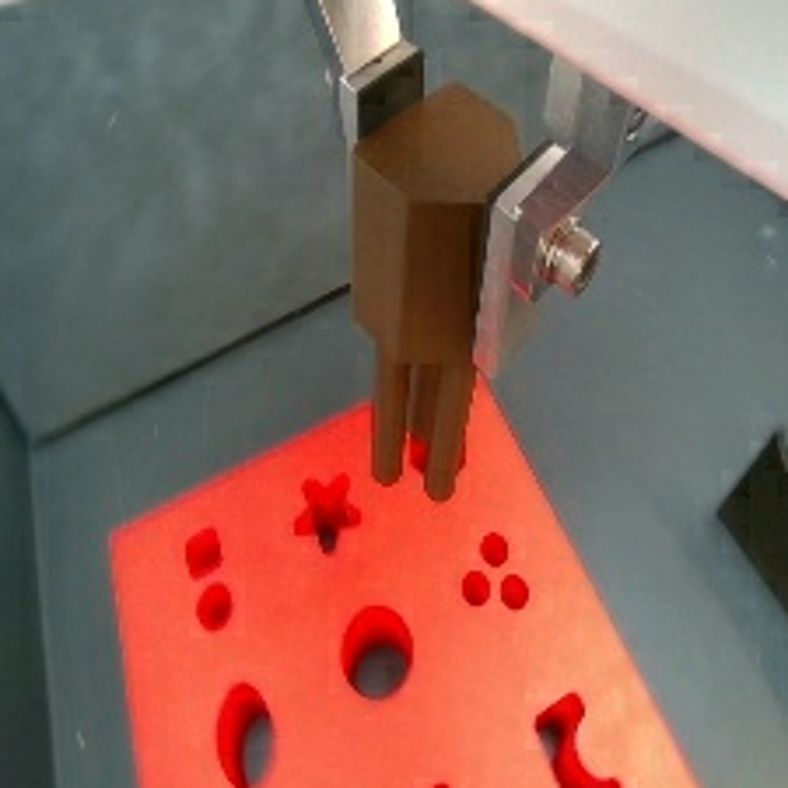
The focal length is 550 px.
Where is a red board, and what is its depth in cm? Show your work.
Pixel: (257, 597)
Opposite edges: (128, 665), (604, 609)
Span in the image = sqrt((604 - 128)^2 + (665 - 609)^2) = 479 px
Real span: about 24.1 cm
Distance from the camera = focal length * real span / span in the image = 550 * 24.1 / 479 = 27.7 cm
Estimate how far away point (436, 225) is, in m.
0.119
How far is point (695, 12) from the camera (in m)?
0.063
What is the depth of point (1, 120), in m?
0.356
